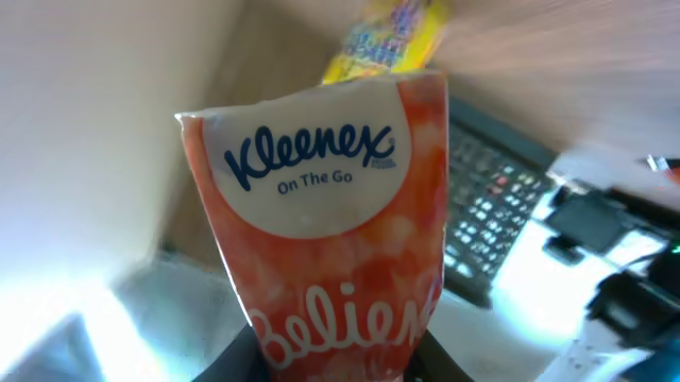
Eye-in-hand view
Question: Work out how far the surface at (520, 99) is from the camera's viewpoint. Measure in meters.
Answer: The surface at (520, 99) lies at roughly 0.323 meters from the camera.

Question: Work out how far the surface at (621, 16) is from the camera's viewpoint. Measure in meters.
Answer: The surface at (621, 16) lies at roughly 0.126 meters from the camera.

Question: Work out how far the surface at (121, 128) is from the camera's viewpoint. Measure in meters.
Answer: The surface at (121, 128) lies at roughly 0.586 meters from the camera.

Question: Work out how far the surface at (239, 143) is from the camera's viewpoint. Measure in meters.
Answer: The surface at (239, 143) lies at roughly 0.063 meters from the camera.

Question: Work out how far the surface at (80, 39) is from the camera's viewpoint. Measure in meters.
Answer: The surface at (80, 39) lies at roughly 0.398 meters from the camera.

